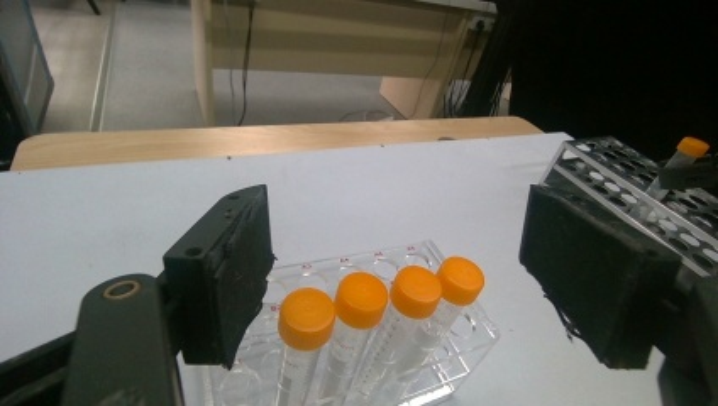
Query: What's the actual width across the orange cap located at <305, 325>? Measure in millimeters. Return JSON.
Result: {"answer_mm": 19}
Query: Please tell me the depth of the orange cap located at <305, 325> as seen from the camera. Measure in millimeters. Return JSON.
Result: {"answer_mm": 130}
